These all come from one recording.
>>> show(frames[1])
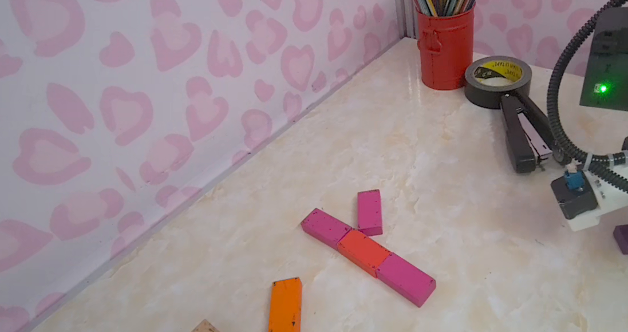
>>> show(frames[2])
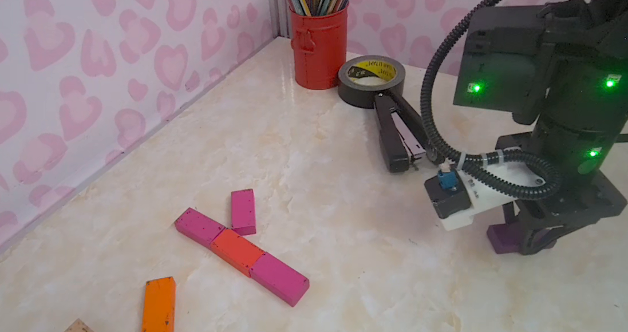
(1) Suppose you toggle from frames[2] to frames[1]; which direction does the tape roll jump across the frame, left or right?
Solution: right
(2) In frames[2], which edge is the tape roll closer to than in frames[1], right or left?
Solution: left
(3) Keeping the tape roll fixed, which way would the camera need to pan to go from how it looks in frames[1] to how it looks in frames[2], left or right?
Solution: right
